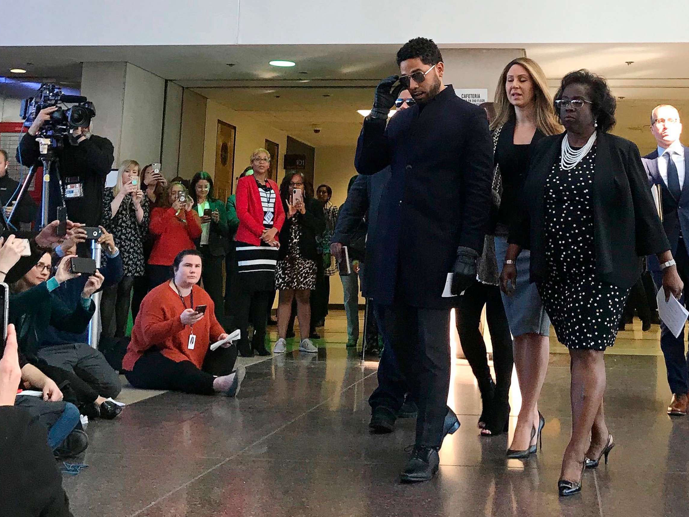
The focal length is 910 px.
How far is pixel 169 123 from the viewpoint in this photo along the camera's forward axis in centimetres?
1013

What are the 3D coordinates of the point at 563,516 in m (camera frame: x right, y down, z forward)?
(0.71, 0.84, 2.97)

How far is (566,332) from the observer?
3303mm

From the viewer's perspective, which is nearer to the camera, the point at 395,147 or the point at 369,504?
the point at 369,504

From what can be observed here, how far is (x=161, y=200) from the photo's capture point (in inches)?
321

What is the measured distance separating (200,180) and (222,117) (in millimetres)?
3222

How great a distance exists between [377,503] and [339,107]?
30.2ft

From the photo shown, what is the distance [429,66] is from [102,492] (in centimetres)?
200

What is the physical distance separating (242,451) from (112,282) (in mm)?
2433

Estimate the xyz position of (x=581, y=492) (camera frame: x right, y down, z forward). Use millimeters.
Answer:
(853, 842, 3298)

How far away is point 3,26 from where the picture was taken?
8.70m

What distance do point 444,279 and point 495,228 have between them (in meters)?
0.59

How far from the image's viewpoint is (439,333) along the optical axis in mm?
3523

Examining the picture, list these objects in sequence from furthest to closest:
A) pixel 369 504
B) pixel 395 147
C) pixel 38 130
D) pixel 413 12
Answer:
1. pixel 413 12
2. pixel 38 130
3. pixel 395 147
4. pixel 369 504

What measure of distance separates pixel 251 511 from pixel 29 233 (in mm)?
2163

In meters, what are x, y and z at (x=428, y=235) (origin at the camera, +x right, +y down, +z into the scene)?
(0.32, -0.09, 3.49)

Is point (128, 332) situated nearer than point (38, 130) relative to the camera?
No

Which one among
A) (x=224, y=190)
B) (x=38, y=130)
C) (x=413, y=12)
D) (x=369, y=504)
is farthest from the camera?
(x=224, y=190)

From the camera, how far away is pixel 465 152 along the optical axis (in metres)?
3.53

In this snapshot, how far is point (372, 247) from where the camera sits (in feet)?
12.3

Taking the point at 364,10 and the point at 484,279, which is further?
the point at 364,10

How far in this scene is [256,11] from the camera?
326 inches

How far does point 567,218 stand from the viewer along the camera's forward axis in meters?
3.30
